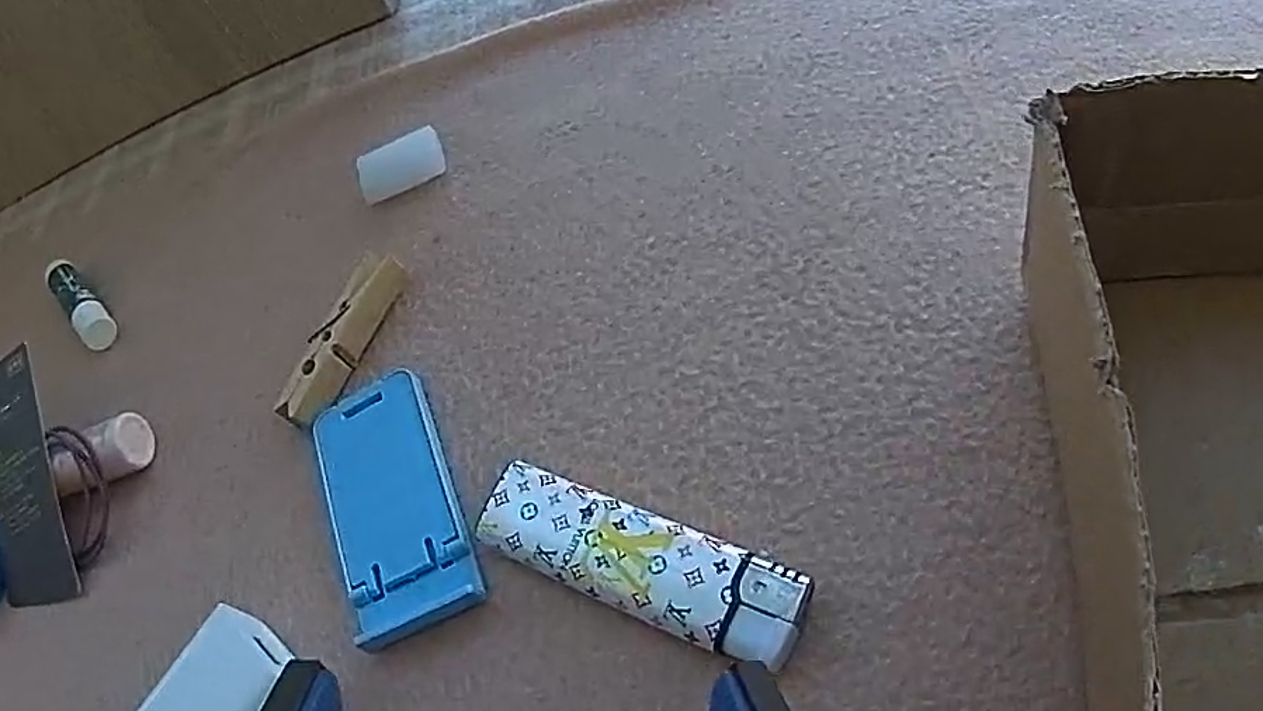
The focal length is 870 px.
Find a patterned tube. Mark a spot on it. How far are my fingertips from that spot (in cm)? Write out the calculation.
Where the fingertips would meet: pixel (528, 696), depth ~ 12.9 cm
Patterned tube: pixel (715, 595), depth ~ 18.1 cm
Ahead = object depth - fingertip depth = 18.1 - 12.9 = 5.2 cm
Right of the fingertips ~ 4.0 cm
Down from the fingertips ~ -0.7 cm
Total distance = sqrt(ahead**2 + right**2 + down**2) = sqrt(5.2**2 + 4.0**2 + (-0.7)**2) = 6.6 cm
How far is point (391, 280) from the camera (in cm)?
26.6
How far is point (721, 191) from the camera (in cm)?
23.7
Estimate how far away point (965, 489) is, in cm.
17.7
